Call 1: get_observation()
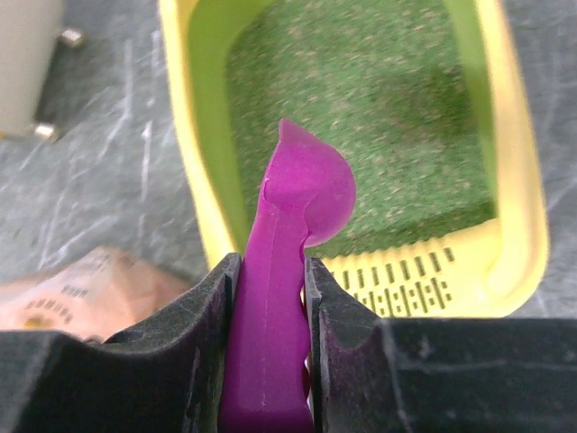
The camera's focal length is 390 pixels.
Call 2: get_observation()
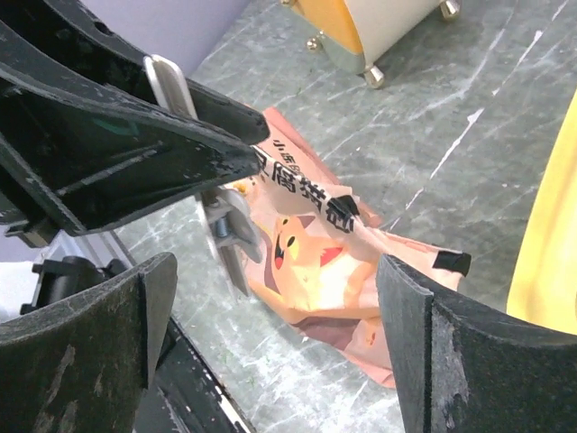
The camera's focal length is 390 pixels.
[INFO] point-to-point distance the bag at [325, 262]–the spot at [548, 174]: 186 mm
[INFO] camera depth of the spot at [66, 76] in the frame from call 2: 134 mm
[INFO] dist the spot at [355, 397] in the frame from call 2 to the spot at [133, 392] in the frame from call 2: 322 mm
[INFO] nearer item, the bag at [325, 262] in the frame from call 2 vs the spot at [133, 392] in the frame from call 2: the spot at [133, 392] in the frame from call 2
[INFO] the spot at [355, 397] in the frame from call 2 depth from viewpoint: 384 mm
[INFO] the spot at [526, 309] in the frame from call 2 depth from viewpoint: 272 mm
